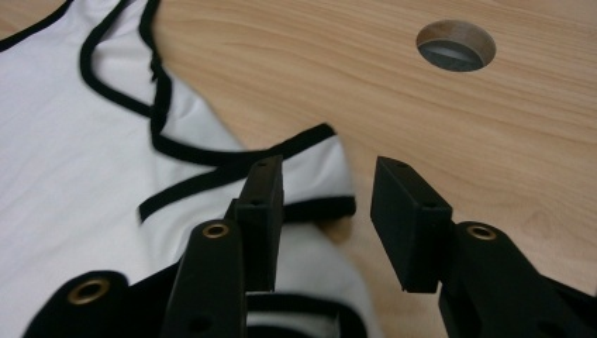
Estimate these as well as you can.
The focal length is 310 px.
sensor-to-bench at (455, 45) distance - 21.4 cm
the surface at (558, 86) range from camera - 18.0 cm
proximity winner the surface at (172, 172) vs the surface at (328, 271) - the surface at (328, 271)
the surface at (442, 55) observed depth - 20.4 cm
